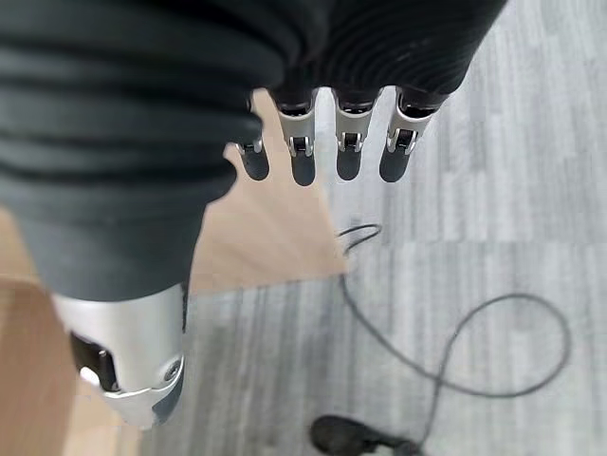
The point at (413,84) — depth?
82 mm or so.
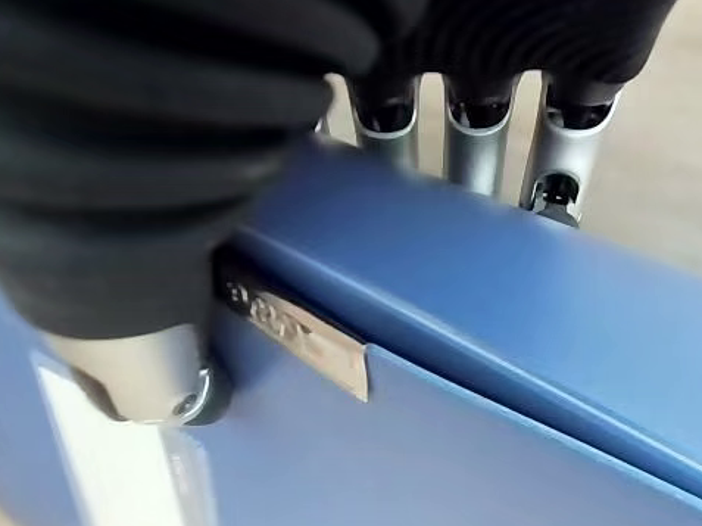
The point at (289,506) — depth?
109 mm or so.
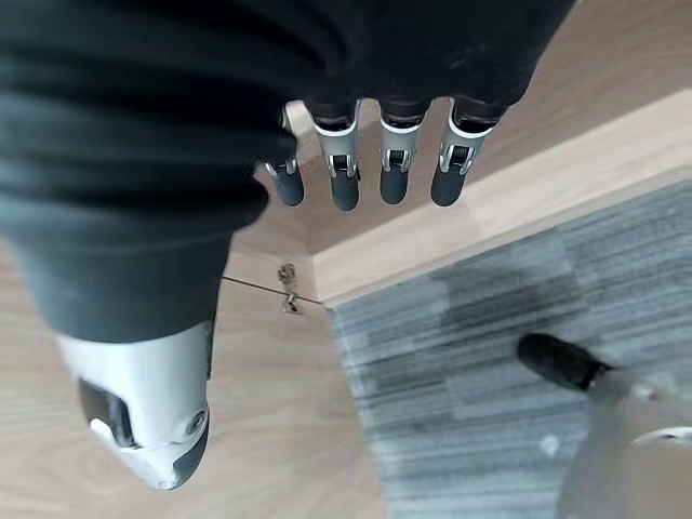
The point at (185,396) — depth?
75 mm or so.
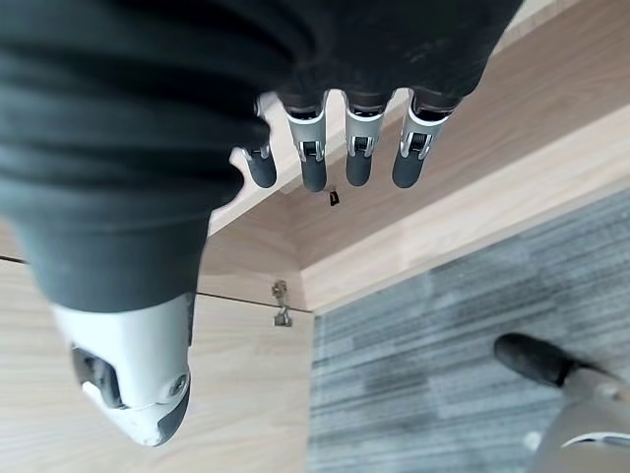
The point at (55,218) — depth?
50 mm or so.
